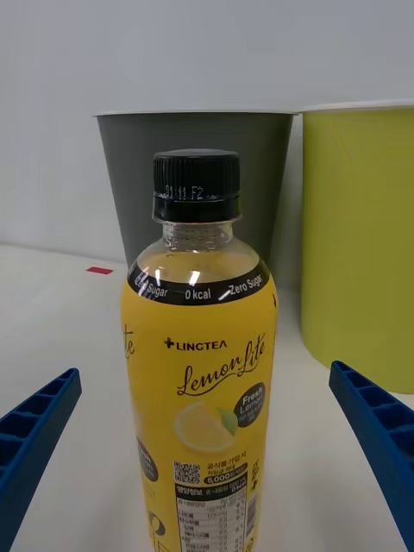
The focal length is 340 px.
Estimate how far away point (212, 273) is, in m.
0.112
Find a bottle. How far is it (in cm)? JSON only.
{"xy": [201, 379], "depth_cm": 11.6}
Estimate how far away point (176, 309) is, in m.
0.109
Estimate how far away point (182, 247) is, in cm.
11.6
